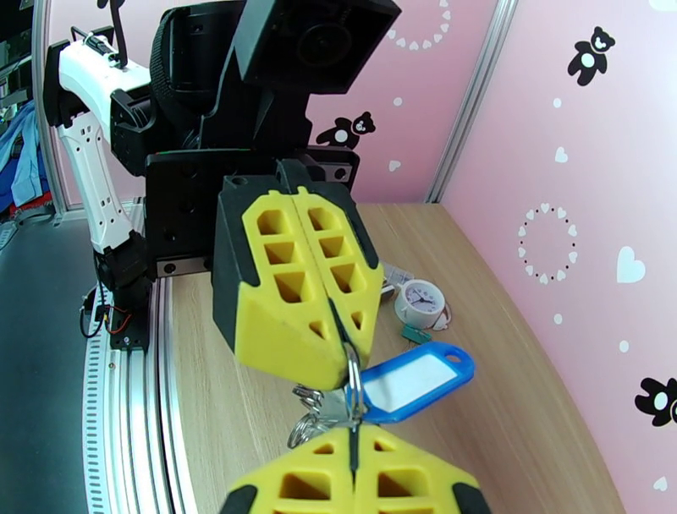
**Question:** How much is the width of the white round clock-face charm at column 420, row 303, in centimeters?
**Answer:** 8.3 cm.

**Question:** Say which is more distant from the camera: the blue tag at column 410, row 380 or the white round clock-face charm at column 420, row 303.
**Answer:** The white round clock-face charm.

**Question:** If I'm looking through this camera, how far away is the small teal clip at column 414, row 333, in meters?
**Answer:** 0.615 m.

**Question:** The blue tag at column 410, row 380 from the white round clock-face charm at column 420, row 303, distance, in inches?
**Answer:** 21.9 in.

